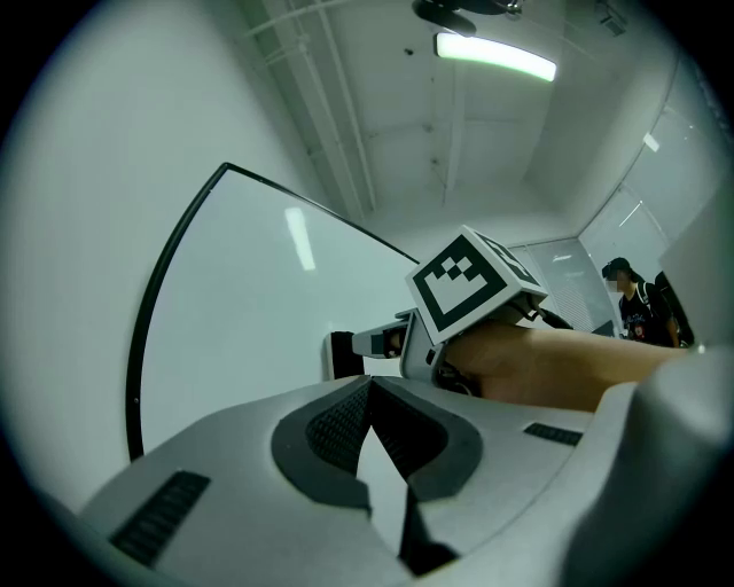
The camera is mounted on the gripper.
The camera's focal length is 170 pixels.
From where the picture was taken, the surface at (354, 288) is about 0.397 m away.
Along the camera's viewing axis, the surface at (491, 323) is 0.101 m out.
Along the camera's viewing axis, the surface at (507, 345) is 0.087 m out.
